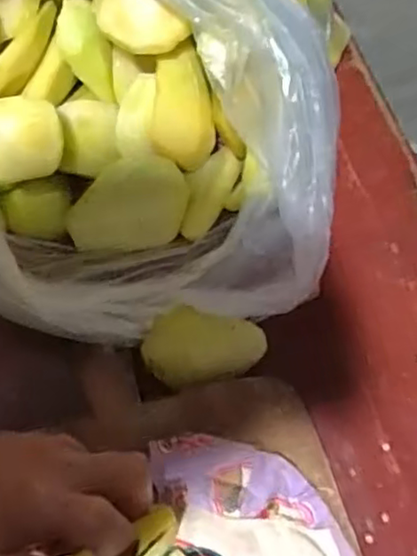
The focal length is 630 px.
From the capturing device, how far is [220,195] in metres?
0.460

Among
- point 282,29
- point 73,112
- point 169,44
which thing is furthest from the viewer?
point 73,112

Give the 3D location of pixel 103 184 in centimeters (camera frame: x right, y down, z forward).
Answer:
(-8.0, -7.1, 46.4)

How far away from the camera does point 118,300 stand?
1.419ft

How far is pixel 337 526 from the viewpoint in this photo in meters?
0.401

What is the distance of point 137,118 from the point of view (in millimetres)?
467

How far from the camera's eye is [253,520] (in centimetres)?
39.3

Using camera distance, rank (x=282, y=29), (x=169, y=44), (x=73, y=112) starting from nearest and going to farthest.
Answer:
(x=282, y=29) → (x=169, y=44) → (x=73, y=112)

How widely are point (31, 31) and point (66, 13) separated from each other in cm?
3.3

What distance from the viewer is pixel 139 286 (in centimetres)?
43.7

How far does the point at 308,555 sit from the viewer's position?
39.2 centimetres

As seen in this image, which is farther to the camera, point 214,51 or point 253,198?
point 253,198

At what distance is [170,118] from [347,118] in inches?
6.55

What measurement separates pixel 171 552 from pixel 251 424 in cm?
8.7

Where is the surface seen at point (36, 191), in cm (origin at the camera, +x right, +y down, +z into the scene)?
(-13.0, -6.6, 46.0)

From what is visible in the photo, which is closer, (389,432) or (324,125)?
(324,125)

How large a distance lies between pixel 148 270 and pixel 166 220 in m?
0.046

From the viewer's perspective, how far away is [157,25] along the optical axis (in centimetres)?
41.7

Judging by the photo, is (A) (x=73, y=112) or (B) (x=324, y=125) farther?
(A) (x=73, y=112)

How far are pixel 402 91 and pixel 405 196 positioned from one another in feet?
1.406

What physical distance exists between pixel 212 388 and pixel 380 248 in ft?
0.580

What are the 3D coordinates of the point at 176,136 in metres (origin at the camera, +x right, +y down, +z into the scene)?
(-0.024, -0.107, 0.464)

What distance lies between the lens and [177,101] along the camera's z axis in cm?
44.9
